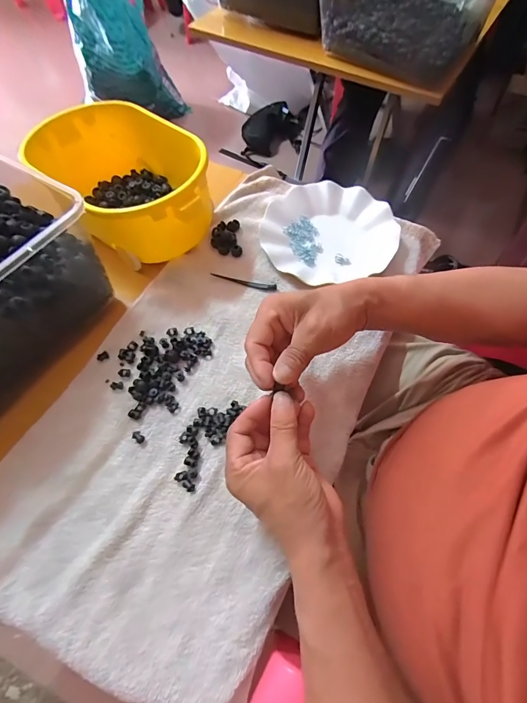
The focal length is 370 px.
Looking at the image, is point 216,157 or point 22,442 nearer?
point 22,442

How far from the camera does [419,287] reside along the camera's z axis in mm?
367

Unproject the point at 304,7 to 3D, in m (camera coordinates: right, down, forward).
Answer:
(0.095, -0.726, 0.808)

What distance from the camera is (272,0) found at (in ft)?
2.696

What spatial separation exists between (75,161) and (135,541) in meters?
0.511

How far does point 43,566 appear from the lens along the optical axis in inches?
14.00

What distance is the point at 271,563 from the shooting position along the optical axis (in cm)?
33.3

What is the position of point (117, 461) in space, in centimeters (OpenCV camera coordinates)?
(-14.4, 11.4, 39.8)

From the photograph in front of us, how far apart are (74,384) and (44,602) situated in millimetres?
208

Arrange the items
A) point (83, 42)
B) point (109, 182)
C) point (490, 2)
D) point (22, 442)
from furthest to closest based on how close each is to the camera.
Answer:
point (83, 42)
point (490, 2)
point (109, 182)
point (22, 442)

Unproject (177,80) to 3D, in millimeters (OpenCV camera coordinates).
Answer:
(-444, -1471, 2155)

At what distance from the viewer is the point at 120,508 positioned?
373mm

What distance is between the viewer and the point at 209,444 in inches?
15.40

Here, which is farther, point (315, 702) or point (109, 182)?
point (109, 182)

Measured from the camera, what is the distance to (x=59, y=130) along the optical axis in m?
0.539

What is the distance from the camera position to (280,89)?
4.780 ft

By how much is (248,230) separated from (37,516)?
416 mm

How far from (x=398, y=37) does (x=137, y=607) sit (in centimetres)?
97.3

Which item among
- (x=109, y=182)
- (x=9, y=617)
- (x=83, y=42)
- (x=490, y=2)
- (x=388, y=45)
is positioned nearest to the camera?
(x=9, y=617)

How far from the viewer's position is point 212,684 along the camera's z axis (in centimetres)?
29.8

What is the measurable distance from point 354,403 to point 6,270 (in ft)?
1.142

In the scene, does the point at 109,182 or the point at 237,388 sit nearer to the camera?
the point at 237,388

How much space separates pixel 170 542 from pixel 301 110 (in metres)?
1.669
